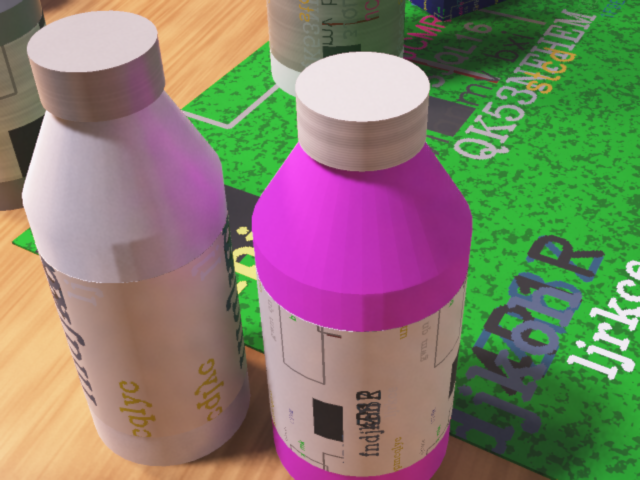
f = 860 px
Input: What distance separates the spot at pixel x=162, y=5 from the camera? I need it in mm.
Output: Along the camera's viewing axis, the spot at pixel x=162, y=5 is 513 millimetres out.
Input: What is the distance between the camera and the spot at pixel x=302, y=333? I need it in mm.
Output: Seen from the camera, the spot at pixel x=302, y=333 lies at a depth of 211 millimetres.
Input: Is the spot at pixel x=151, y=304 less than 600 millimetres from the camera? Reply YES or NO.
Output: YES
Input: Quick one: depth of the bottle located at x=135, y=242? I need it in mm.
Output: Along the camera's viewing axis, the bottle located at x=135, y=242 is 208 millimetres out.
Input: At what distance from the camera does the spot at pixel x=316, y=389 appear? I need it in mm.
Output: From the viewpoint of this photo, the spot at pixel x=316, y=389 is 223 millimetres away.
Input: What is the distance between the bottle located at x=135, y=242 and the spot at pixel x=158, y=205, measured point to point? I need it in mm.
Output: In the real scene, the bottle located at x=135, y=242 and the spot at pixel x=158, y=205 are separated by 11 millimetres, point to point.
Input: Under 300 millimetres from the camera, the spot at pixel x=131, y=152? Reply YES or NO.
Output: YES
